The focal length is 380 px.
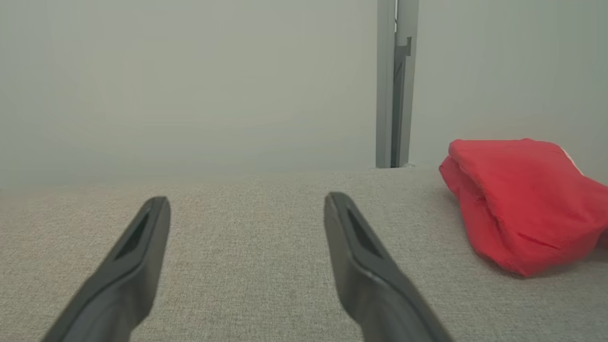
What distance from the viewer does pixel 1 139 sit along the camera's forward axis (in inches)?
32.00

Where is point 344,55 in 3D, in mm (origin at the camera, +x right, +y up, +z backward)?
(75, 218, -753)

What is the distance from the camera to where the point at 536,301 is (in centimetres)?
29.6

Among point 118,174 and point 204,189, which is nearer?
point 204,189

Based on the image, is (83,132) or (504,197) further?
(83,132)

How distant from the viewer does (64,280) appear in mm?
316

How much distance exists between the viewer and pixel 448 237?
0.37 m

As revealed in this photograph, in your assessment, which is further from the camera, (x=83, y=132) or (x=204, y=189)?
(x=83, y=132)

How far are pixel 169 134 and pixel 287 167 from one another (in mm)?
268

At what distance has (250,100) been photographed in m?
0.78

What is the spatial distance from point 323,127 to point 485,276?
52.7 centimetres

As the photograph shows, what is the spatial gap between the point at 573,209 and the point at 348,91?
0.50m

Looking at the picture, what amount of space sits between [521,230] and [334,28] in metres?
0.53

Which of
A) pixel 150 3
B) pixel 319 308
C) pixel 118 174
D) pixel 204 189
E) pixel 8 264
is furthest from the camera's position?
pixel 118 174

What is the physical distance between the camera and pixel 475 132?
32.22 inches

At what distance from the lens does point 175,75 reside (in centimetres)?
75.9

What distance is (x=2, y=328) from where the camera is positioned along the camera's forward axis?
0.879ft

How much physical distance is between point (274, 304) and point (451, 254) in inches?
6.20

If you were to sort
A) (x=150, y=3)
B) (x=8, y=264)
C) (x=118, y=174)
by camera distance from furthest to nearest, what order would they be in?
(x=118, y=174), (x=150, y=3), (x=8, y=264)

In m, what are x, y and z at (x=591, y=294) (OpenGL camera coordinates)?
(0.204, -0.089, -0.304)

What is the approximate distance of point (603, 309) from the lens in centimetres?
29.0

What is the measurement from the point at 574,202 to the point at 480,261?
85 millimetres

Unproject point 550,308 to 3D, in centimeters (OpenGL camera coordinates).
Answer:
(16.9, -9.5, -29.1)
